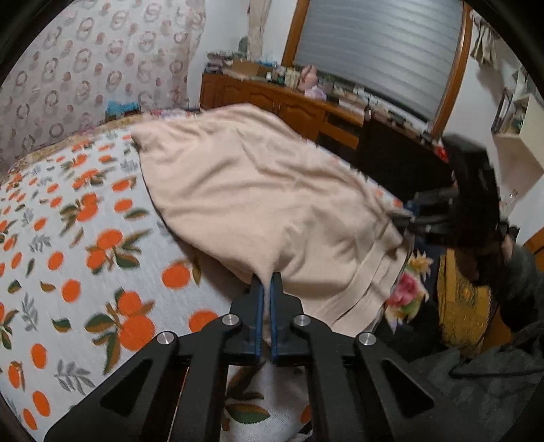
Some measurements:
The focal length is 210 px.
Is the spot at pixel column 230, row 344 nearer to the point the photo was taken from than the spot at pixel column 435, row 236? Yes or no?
Yes.
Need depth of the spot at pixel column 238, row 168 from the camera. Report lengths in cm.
22.4 cm.
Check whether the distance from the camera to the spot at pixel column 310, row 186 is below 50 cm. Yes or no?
Yes.
